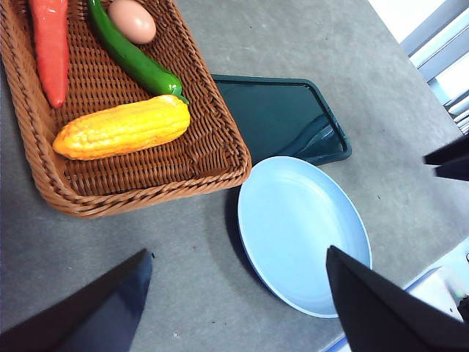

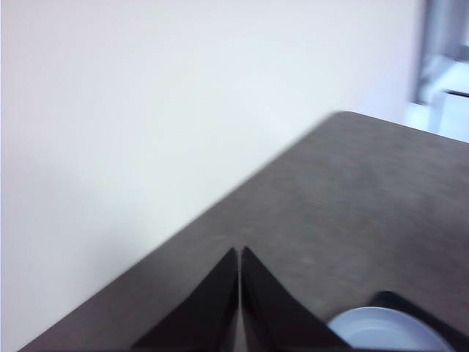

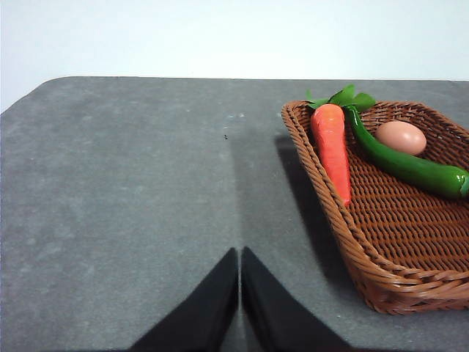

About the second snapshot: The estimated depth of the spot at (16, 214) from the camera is 519 mm.
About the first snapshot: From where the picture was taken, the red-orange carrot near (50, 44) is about 318 mm away.
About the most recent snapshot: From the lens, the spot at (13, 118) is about 511 mm away.
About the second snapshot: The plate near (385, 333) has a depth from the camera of 544 mm.
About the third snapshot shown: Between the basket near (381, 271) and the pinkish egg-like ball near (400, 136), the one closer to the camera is the basket.
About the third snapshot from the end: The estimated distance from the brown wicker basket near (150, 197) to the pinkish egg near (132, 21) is 238 mm.
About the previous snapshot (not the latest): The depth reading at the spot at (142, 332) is 604 mm.
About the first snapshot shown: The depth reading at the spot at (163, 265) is 317 mm.
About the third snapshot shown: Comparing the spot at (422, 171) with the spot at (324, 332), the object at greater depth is the spot at (422, 171).
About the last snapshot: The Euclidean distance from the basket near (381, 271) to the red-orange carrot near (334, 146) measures 190 mm.
